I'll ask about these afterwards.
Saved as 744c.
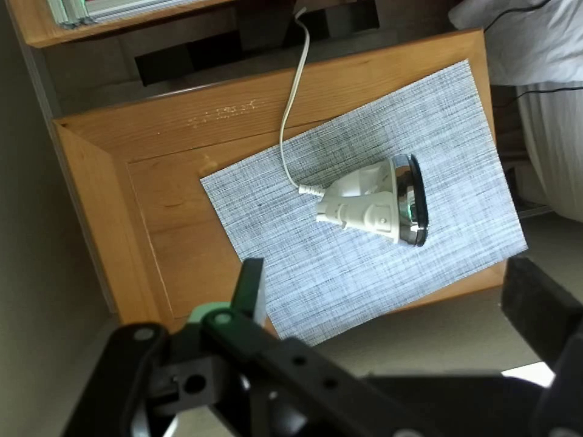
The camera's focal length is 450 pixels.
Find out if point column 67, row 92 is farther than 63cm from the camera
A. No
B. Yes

B

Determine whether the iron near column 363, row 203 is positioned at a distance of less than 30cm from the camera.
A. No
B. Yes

A

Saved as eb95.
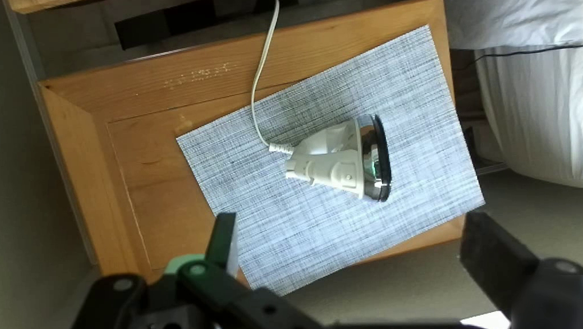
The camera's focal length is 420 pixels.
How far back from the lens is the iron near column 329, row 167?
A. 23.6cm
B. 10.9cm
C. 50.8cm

C

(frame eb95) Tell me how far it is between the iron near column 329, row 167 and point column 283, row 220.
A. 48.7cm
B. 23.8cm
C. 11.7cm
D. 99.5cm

B

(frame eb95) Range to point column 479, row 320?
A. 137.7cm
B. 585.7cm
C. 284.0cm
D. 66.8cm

D

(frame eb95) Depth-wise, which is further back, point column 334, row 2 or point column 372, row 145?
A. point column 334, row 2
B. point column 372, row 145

A

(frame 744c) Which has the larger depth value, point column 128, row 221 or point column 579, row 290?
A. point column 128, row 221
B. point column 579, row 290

B

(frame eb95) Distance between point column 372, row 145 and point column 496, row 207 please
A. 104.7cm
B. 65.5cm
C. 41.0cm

B

